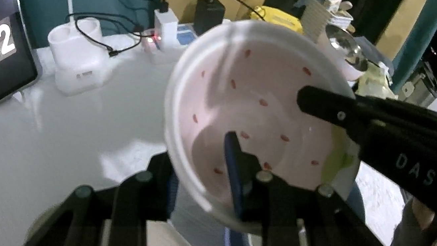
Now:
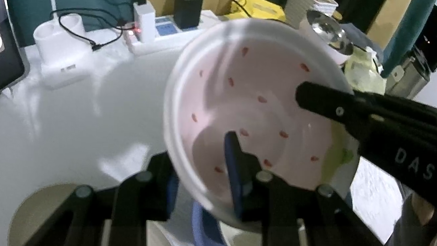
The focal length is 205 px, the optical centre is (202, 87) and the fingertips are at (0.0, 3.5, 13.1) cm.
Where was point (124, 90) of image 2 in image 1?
[143, 100]
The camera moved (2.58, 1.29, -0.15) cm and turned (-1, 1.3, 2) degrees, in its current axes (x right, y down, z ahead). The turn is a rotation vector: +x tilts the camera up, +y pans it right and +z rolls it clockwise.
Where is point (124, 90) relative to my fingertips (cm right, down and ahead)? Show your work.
Same point in image 1: (143, 100)
Lens distortion: too large to triangulate
Estimated depth: about 29.5 cm
Right of the camera: about -11.9 cm
Down from the camera: about 0.5 cm
Offset = (right, down, depth) - fingertips = (-11.9, 0.5, 29.5) - (0.0, 3.5, 13.1) = (-11.9, -3.0, 16.4) cm
Is that point where the fingertips would close? no
